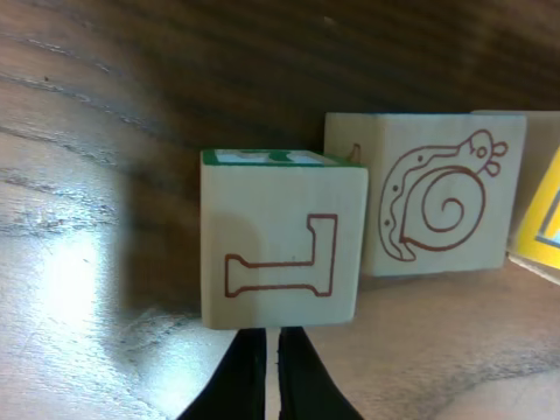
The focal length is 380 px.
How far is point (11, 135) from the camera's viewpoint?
0.081 metres

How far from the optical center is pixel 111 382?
101 millimetres

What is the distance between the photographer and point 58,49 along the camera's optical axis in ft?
0.258

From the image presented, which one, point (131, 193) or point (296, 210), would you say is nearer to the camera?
point (296, 210)

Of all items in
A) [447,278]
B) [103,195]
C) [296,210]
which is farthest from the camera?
[447,278]

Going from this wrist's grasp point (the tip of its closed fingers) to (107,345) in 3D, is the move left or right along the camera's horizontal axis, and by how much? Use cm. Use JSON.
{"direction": "left", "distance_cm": 4.1}

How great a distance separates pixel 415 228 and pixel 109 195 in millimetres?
68

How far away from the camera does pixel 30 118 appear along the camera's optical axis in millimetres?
81

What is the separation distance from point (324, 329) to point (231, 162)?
64 mm

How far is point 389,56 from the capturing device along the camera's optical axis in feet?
0.303

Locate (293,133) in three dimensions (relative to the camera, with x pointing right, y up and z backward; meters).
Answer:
(0.003, 0.019, -0.093)

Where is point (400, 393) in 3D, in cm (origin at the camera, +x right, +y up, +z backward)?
(3.8, -5.7, -12.0)

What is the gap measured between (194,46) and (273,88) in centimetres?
2.0

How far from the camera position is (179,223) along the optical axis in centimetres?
9.3

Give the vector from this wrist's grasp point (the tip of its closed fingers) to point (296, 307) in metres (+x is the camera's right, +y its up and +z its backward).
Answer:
(0.007, 0.016, 0.024)

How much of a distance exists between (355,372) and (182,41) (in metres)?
0.102

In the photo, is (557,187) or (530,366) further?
(530,366)

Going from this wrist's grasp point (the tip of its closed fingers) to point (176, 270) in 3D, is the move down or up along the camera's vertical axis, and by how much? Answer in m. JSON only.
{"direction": "up", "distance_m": 0.019}

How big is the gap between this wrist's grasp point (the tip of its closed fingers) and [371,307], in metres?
0.034

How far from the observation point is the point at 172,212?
92mm

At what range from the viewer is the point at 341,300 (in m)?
0.072

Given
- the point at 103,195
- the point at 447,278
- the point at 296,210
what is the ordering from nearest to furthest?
the point at 296,210 < the point at 103,195 < the point at 447,278

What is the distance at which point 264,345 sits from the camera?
8.4cm

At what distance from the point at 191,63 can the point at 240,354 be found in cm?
6.3

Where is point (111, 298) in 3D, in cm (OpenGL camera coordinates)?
(-4.3, -2.2, -9.5)

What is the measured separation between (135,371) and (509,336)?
0.113 metres

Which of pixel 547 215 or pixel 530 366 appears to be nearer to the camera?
pixel 547 215
